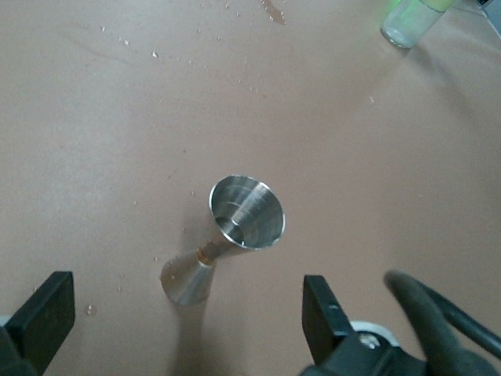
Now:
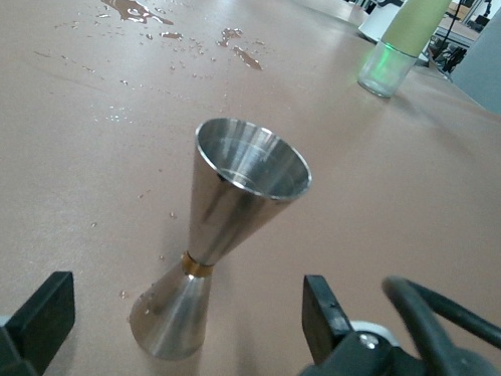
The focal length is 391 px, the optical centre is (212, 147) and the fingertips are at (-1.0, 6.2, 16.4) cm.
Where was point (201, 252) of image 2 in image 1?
[209, 252]
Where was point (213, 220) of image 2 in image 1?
[215, 243]
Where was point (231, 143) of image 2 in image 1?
[235, 188]
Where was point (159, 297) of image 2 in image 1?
[179, 270]
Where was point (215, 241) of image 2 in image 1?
[217, 252]
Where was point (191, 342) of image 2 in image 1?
[201, 295]
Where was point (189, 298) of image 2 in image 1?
[200, 274]
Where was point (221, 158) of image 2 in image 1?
[225, 202]
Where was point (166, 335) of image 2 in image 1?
[183, 293]
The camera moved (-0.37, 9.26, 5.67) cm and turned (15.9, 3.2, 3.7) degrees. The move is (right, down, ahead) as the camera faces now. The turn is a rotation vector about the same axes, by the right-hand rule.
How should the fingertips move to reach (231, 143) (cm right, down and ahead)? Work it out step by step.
Same point in image 1: (235, 188)
Lens distortion: small
Without the rotation = (235, 188) rotated by (-15.9, -3.2, -3.7) degrees = (220, 303)
Parallax in y = 303 - 143 = 160 px
Pixels from centre = 303 - 147 = 156 px
Depth = (focal length * move down - pixels from centre * move ahead) / parallax = (391 * 9.26 - 156 * 5.67) / 160 = (3620.66 - 884.52) / 160 = 2736.14 / 160 = 17.1 cm
Right of the camera = (x - centre x) * depth / focal length = (231 - 212) * 17.1 / 391 = 0.8 cm
Down from the camera = (y - centre y) * depth / focal length = (143 - 147) * 17.1 / 391 = -0.2 cm
Offset = (right, down, depth) - fingertips = (0.8, -0.2, 17.1) - (-1.0, 6.2, 16.4) = (1.8, -6.4, 0.7) cm
Would closing now pinch that exact spot? no
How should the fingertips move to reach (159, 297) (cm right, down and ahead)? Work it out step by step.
Same point in image 1: (179, 270)
Lens distortion: small
Without the rotation = (179, 270) rotated by (-15.9, -3.2, -3.7) degrees = (164, 409)
Parallax in y = 409 - 297 = 112 px
Pixels from centre = 409 - 147 = 262 px
Depth = (focal length * move down - pixels from centre * move ahead) / parallax = (391 * 9.26 - 262 * 5.67) / 112 = (3620.66 - 1485.54) / 112 = 2135.12 / 112 = 19.1 cm
Right of the camera = (x - centre x) * depth / focal length = (159 - 212) * 19.1 / 391 = -2.6 cm
Down from the camera = (y - centre y) * depth / focal length = (297 - 147) * 19.1 / 391 = 7.3 cm
Offset = (right, down, depth) - fingertips = (-2.6, 7.3, 19.1) - (-1.0, 6.2, 16.4) = (-1.6, 1.1, 2.7) cm
Would closing now pinch that exact spot? no
